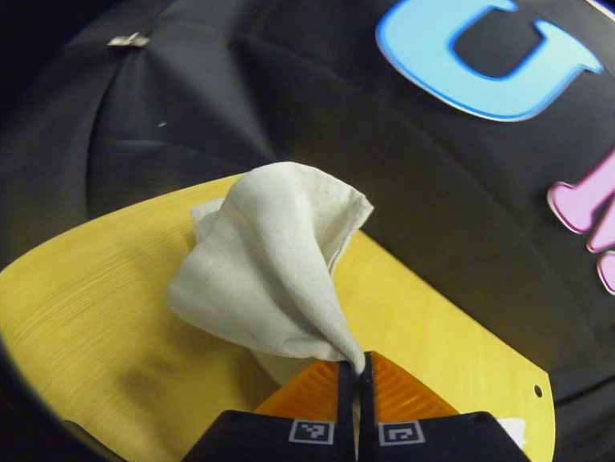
Query: As seen in the photo, which lies farther from the camera: the point at (233, 329) or the point at (273, 419)?
Result: point at (233, 329)
Query: How far does the camera sit from the point at (358, 216) (cm)? Digits only.
Result: 18.1
Query: Please tell me the depth of the point at (525, 157) as seen from the camera. Use cm. Digits only.
Result: 22.6
Query: Would you say the point at (211, 110) or the point at (337, 388) is farther from the camera?
Result: point at (211, 110)
Query: is the point at (141, 245) closer than 20 centimetres to the camera
True or false?
Result: false
